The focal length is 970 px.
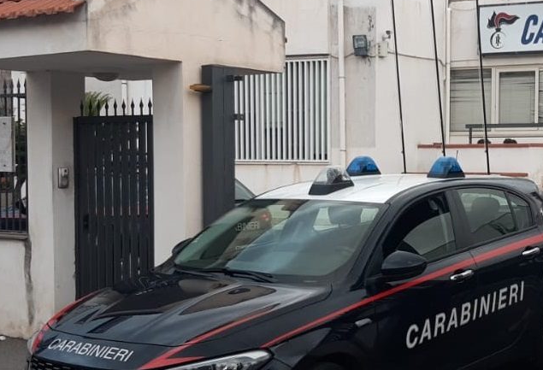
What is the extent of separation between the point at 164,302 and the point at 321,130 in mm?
13569

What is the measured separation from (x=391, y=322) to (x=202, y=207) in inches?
133

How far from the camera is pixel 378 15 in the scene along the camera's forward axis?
18633mm

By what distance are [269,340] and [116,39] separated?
3749 mm

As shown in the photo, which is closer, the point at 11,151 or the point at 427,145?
the point at 11,151

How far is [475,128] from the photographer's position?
2105cm

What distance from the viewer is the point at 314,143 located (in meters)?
18.9

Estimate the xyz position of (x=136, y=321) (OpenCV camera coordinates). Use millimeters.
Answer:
(-726, 736, 5274)

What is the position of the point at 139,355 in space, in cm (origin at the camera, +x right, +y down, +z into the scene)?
(-66, 86, 491)

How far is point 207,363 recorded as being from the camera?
191 inches

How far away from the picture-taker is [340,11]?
18596 mm

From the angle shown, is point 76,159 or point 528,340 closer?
point 528,340

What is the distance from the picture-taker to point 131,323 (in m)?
5.27

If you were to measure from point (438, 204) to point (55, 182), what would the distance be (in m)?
4.11

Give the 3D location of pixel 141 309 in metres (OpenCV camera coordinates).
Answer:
(-0.72, 0.70, 5.46)

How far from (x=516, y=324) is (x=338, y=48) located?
40.6 ft

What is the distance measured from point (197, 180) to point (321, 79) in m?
10.5

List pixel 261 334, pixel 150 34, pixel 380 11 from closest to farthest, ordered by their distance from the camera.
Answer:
pixel 261 334, pixel 150 34, pixel 380 11

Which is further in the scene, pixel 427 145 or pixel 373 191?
pixel 427 145

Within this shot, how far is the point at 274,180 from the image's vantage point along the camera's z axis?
19.1 meters

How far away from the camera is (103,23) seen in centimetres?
782

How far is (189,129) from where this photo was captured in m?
8.58

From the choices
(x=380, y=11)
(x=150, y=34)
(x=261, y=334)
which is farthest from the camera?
(x=380, y=11)
